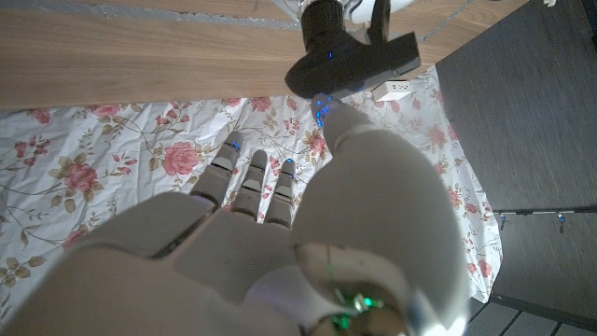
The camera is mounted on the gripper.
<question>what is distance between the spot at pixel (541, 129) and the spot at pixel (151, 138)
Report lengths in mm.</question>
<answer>2081 mm</answer>
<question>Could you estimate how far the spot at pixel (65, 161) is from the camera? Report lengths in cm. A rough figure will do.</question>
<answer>44 cm</answer>
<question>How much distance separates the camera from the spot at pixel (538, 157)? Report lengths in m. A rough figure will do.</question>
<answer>1.37 m</answer>
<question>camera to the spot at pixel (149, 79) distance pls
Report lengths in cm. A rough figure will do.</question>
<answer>44 cm</answer>
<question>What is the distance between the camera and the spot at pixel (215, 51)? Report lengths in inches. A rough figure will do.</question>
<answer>16 in</answer>
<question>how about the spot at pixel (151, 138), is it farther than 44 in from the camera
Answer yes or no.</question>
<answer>no</answer>
